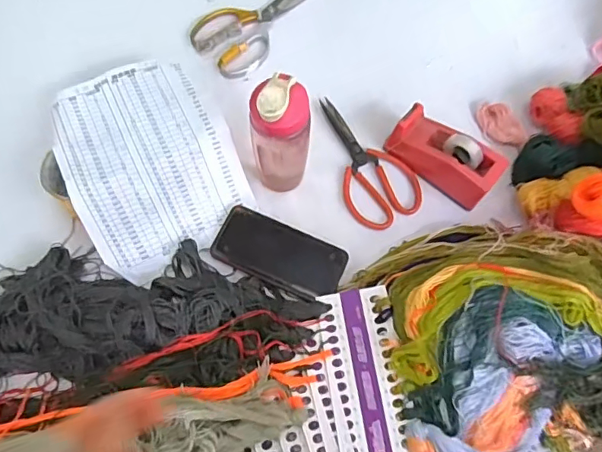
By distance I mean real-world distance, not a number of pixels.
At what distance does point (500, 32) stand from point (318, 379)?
59.9 centimetres

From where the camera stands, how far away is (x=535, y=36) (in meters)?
0.799

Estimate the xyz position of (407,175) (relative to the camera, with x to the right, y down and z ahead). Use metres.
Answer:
(0.148, -0.070, 0.712)

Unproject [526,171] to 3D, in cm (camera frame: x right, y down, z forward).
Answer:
(30.8, -7.4, 70.2)

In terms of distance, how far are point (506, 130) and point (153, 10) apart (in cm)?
57.5

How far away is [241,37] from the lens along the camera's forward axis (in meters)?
0.778

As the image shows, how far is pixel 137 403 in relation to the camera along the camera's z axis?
0.347 metres

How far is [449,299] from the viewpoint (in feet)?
1.898

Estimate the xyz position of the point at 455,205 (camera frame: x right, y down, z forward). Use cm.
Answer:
(21.1, -2.7, 70.0)

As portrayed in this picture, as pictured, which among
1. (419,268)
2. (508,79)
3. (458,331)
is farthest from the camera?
(508,79)

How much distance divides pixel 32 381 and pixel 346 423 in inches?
14.47

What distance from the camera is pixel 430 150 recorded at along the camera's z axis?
2.223 feet

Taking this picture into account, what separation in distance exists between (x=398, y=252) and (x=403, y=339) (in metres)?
0.140

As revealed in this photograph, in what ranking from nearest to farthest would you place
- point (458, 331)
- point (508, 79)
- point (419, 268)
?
1. point (458, 331)
2. point (419, 268)
3. point (508, 79)

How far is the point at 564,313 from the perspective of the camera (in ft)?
1.884

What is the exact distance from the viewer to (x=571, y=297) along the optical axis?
1.886ft

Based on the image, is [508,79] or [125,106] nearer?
[125,106]

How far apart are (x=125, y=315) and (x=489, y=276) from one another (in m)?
0.423

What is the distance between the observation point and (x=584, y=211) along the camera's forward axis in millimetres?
604

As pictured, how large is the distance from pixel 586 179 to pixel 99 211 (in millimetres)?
584

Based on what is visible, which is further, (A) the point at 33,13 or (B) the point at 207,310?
(A) the point at 33,13

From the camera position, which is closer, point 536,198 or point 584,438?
point 584,438

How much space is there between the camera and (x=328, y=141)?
72.9cm
